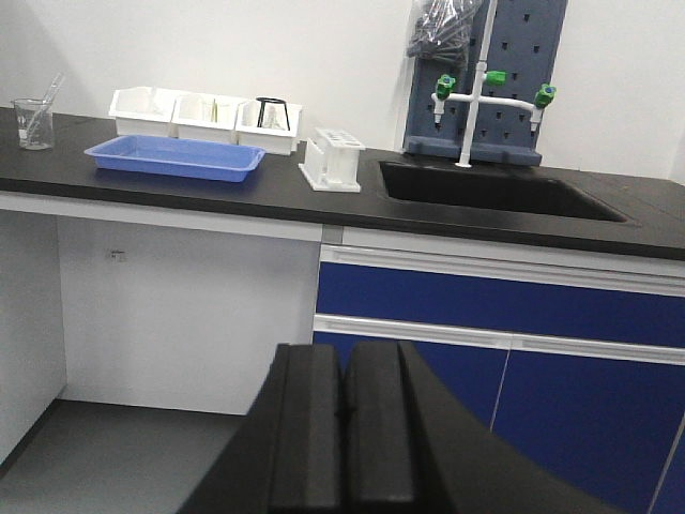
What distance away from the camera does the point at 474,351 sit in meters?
1.056

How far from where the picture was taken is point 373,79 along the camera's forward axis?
62.47 inches

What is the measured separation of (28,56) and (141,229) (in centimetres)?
70.0

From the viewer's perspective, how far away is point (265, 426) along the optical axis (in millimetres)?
86

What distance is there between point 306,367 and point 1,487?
1495 millimetres

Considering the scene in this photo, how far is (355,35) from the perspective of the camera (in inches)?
60.88

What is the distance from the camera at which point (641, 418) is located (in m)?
1.107

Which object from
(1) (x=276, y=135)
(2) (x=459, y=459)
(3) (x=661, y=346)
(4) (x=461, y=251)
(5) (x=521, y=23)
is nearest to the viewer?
(2) (x=459, y=459)

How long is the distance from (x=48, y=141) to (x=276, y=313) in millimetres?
676

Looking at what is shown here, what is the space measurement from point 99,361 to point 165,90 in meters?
0.794

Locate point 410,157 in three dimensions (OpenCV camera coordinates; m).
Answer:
(0.194, -0.249, 1.536)

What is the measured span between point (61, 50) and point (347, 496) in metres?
1.818

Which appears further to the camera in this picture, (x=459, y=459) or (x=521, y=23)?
(x=521, y=23)

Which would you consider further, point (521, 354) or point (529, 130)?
point (529, 130)

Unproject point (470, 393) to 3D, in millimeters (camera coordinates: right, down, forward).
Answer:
(257, 303, 1085)

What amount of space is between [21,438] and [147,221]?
31.08 inches

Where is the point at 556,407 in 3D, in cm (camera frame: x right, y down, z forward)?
(43.4, 33.4, 109.8)

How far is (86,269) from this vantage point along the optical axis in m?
1.400

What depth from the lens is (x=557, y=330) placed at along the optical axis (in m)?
1.045

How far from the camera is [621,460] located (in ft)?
3.742

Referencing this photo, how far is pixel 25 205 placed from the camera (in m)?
0.953

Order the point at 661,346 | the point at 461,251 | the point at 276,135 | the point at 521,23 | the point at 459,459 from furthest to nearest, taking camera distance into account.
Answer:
the point at 521,23 → the point at 276,135 → the point at 661,346 → the point at 461,251 → the point at 459,459

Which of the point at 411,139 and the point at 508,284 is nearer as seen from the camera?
the point at 508,284
